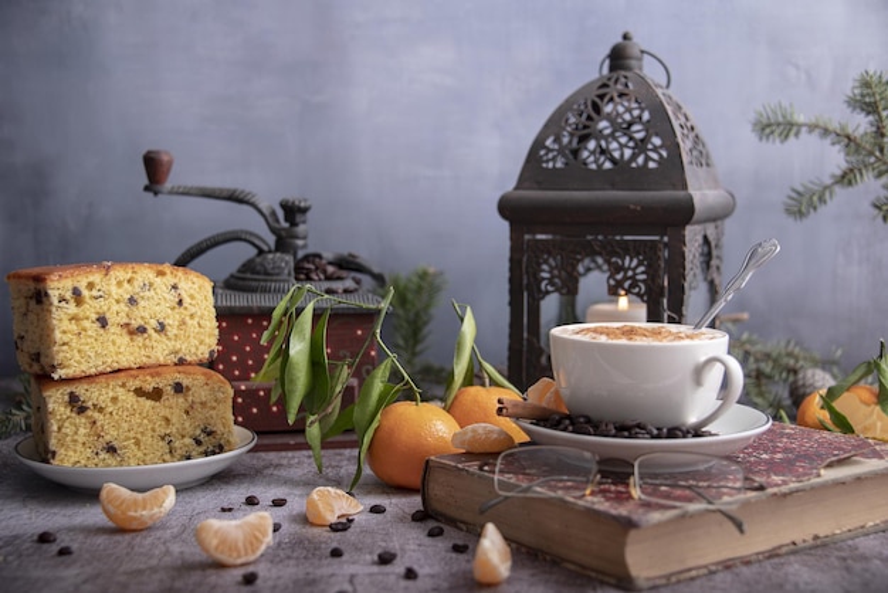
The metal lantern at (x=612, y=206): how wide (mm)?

151 mm

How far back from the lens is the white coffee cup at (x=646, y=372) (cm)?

83.8 cm

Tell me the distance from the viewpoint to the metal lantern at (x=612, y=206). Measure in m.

1.065 m

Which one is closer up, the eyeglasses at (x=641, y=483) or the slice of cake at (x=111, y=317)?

the eyeglasses

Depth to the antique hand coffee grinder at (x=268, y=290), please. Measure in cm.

109.5 cm

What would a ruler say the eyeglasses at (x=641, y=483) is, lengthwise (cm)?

14.4 cm

